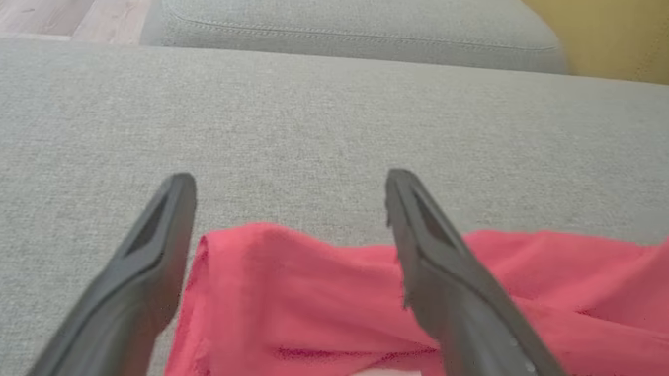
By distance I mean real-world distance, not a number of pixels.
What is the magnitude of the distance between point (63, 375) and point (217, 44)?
1.730 ft

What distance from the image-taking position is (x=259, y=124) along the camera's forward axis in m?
0.306

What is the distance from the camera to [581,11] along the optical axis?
702mm

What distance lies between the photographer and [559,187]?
304 mm

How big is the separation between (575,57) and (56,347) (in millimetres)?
788

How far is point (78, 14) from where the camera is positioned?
1241mm

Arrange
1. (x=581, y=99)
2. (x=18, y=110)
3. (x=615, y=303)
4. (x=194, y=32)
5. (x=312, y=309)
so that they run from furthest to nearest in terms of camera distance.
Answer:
(x=194, y=32), (x=581, y=99), (x=18, y=110), (x=615, y=303), (x=312, y=309)

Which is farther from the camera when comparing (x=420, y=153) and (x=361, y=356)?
(x=420, y=153)

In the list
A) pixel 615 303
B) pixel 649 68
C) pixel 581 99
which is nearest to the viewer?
pixel 615 303

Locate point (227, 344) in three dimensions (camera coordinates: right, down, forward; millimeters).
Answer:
(-34, 50, 156)

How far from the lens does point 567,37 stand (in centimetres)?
72.8

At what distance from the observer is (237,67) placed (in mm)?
376

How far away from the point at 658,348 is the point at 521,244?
0.208 feet

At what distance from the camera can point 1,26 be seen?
111.0 cm

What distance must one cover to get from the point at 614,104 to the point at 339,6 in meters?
0.320

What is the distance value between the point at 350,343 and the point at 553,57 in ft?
2.002

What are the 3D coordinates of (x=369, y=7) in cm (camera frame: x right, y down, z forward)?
(4.4, -22.8, 59.6)

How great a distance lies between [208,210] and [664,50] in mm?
635

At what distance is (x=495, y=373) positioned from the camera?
6.8 cm

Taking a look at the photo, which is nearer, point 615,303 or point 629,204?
point 615,303

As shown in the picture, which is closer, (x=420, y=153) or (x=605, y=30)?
(x=420, y=153)

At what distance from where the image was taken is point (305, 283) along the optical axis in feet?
0.570

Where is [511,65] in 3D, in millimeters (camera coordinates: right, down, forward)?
(227, -159, 633)
